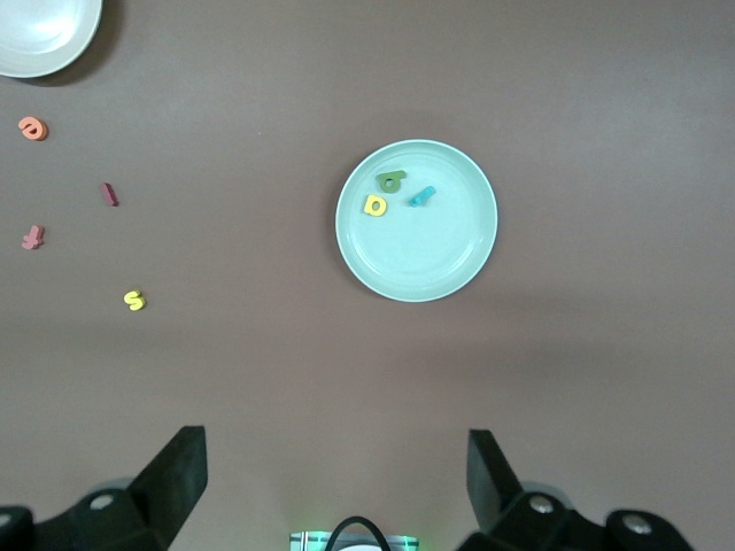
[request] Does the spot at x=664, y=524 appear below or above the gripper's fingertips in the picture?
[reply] The spot at x=664, y=524 appears below the gripper's fingertips in the picture.
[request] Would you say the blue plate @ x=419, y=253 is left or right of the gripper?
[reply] Right!
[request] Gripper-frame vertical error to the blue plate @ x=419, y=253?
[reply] Shift 0.043 m up.
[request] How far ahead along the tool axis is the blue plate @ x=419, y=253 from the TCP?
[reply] Still 0.415 m.
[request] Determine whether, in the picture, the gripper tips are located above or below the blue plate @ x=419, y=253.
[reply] In the picture, the gripper tips are below the blue plate @ x=419, y=253.
